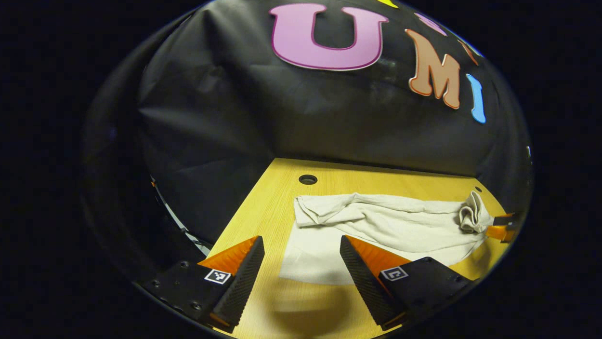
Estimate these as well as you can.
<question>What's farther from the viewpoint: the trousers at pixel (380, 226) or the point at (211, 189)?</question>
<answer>The point at (211, 189) is the farther one.</answer>
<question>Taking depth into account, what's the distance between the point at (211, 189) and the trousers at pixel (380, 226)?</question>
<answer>Roughly 50.9 cm.</answer>
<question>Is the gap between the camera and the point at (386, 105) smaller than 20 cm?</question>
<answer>No.</answer>
